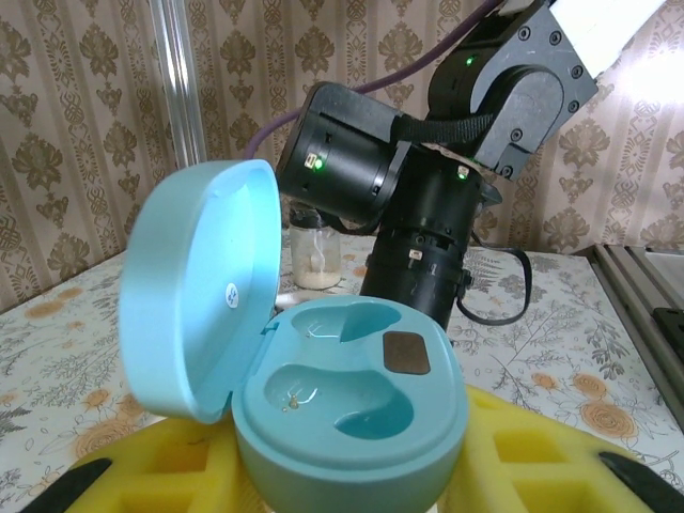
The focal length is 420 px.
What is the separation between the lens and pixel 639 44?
0.550 meters

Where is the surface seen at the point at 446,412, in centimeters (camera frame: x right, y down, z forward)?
(1.5, 2.3, 6.2)

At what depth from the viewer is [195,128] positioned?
77.9cm

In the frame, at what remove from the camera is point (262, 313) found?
0.311 feet

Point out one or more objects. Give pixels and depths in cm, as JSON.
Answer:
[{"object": "teal charging case", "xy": [353, 395], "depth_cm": 7.2}]

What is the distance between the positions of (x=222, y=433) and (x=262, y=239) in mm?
43

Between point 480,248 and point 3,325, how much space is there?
0.639 m

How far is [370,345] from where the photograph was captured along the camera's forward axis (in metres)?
0.080

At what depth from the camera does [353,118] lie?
8.88 inches

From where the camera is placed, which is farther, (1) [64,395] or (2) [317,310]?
(1) [64,395]

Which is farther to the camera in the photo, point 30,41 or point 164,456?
point 30,41

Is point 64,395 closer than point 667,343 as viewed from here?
Yes

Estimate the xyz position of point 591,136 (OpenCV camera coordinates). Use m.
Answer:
(0.362, -0.178, 0.607)

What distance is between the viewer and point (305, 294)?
0.530 meters

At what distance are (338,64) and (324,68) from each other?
25mm

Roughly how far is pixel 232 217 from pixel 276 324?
0.025 metres

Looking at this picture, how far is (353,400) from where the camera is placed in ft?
0.235

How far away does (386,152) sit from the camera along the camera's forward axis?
235mm
